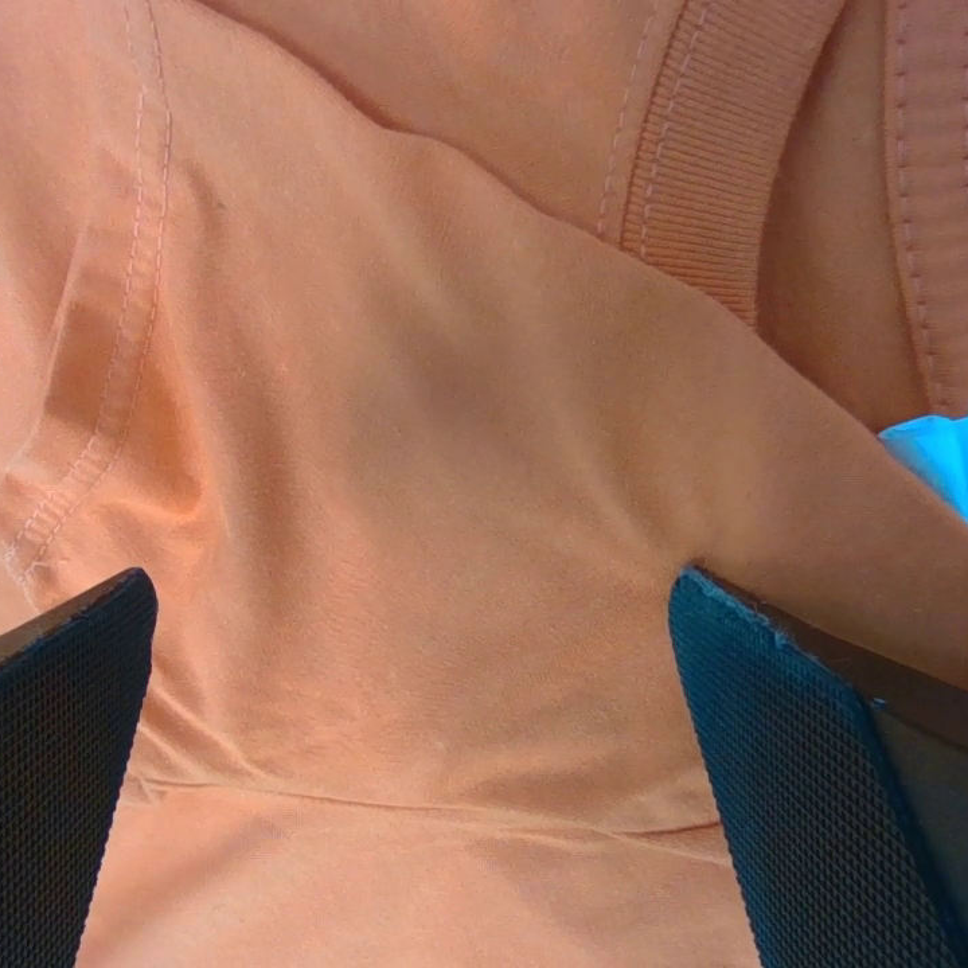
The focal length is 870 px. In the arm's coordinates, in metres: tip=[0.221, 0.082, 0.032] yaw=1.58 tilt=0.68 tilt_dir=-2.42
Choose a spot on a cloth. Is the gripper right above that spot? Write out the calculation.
Cloth: pixel (382, 405)
Going straight down, the gripper lands at: (453, 549)
Gap right in the picture ≈ -0.015 m
Gap up in the picture ≈ 0.025 m
Picture right, in the arm's axes = (cos(yaw), sin(yaw)) = (cos(1.58), sin(1.58)) = (-0.009, 1.000)
Picture up, in the arm's axes = (-sin(yaw), cos(yaw)) = (-1.000, -0.009)
Move = gap right × picture right + gap up × picture up = -0.015 × (-0.009, 1.000) + 0.025 × (-1.000, -0.009) = (-0.025, -0.015) m
Goal = tip + move = (0.221, 0.082) + (-0.025, -0.015) = (0.196, 0.067) m
Distance to move = √((-0.025)² + (-0.015)²) = 0.029 m
Lined up (within 0.02 m)? 0.029 ≥ 0.02, so no
